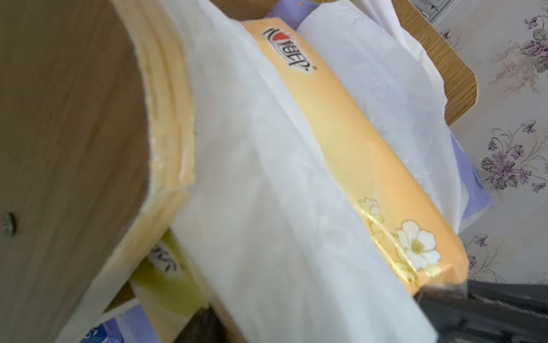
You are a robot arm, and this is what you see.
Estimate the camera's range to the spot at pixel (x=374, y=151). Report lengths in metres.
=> About 0.128 m.
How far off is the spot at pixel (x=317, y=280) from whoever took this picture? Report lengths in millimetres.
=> About 74 mm.
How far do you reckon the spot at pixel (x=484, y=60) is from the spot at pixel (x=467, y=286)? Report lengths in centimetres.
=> About 66.8 cm.
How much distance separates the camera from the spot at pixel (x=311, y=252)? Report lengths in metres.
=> About 0.076 m.
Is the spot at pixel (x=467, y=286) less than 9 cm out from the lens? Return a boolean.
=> False
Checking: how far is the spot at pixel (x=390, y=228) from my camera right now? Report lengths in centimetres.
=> About 11.6 cm.
